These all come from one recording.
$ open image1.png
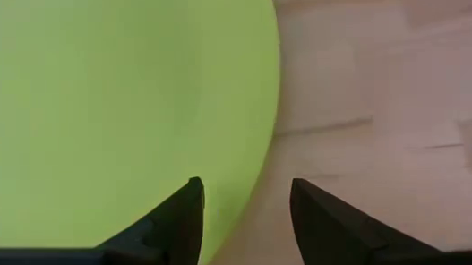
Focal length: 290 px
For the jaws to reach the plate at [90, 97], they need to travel 8.4 cm to the left, 2.2 cm up and 6.6 cm forward.
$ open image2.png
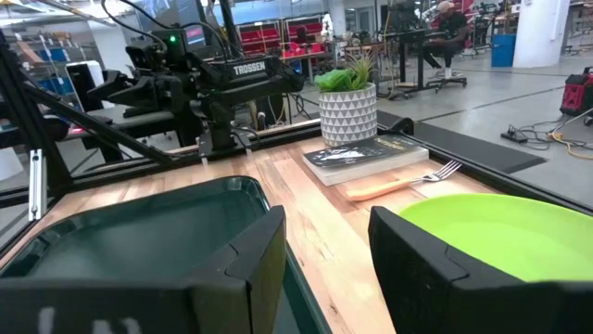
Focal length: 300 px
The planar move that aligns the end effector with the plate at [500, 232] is 23.2 cm to the right and 14.2 cm down.
